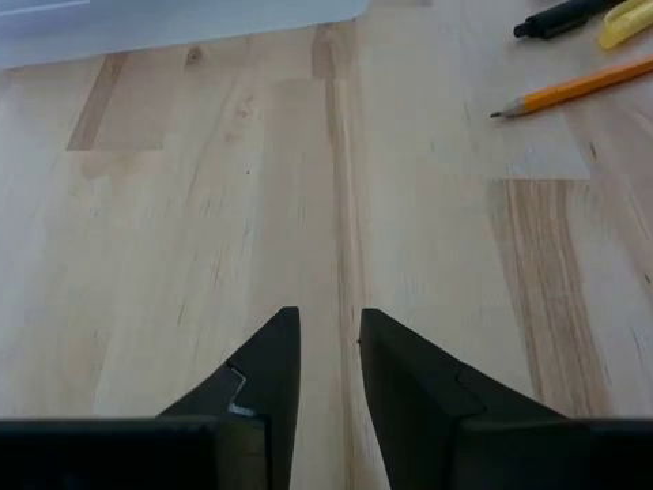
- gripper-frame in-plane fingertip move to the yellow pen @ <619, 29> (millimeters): right by 153, then up by 84
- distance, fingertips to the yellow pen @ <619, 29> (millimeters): 227
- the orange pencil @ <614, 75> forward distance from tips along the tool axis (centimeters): 12.2
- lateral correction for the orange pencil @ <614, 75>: right
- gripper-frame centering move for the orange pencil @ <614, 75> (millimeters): right by 140, then up by 62
